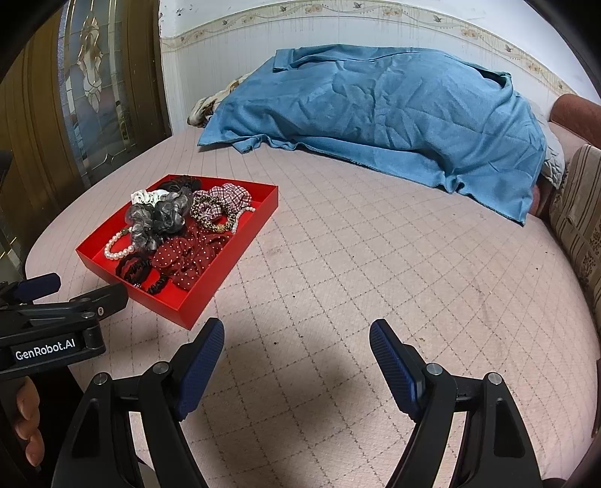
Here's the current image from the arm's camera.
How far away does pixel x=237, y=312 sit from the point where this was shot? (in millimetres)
215 millimetres
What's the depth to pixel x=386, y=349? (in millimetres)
89 millimetres
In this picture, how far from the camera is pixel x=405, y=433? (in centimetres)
12.8 centimetres
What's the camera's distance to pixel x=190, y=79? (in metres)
0.846 metres
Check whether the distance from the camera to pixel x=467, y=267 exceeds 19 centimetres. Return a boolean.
True
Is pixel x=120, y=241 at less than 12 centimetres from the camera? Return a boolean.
False
